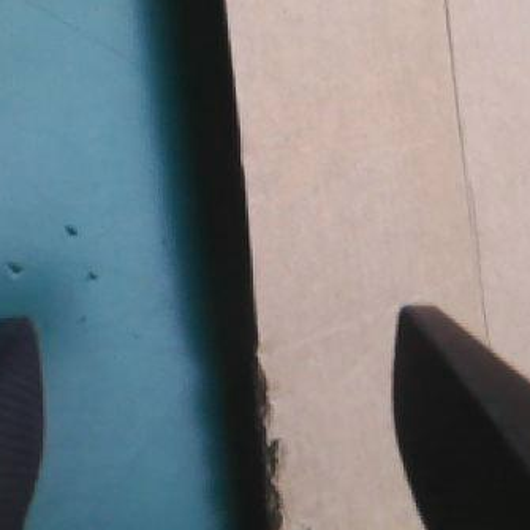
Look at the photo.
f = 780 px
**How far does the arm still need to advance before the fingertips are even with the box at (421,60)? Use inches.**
4.7

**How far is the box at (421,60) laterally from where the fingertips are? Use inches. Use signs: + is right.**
+2.4

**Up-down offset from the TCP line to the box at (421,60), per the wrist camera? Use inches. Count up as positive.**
+0.8

